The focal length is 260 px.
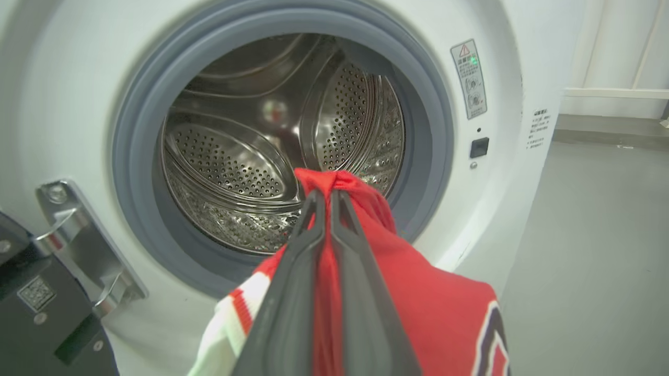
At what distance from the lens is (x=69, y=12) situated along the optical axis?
0.516ft

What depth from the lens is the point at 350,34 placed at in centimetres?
21.1

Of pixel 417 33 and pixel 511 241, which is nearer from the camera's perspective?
pixel 417 33

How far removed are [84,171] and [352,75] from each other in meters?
0.552

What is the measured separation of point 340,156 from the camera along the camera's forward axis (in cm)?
70.6

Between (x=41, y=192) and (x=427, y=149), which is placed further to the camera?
(x=427, y=149)

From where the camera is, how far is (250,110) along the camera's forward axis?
57.8cm

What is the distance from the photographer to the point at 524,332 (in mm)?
560

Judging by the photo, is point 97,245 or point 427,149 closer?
point 97,245

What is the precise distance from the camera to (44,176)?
195 mm

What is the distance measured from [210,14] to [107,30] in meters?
0.069

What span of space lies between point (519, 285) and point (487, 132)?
1.868 feet

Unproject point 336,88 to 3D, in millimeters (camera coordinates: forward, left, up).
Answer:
(627, -9, 228)

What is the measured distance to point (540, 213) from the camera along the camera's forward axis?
874mm

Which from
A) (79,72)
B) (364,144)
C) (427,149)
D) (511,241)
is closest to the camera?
(79,72)

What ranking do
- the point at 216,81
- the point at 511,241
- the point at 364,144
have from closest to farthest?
the point at 511,241
the point at 216,81
the point at 364,144

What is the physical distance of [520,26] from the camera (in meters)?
0.232

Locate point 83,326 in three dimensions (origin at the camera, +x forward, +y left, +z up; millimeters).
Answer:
(202, 204, -119)

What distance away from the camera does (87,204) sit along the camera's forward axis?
0.214m

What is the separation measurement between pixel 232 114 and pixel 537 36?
534 mm

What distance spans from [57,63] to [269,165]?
1.616 ft

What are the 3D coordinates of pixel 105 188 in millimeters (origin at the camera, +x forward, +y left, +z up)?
(215, 193, -5)

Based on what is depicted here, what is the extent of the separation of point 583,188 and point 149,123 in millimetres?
1331
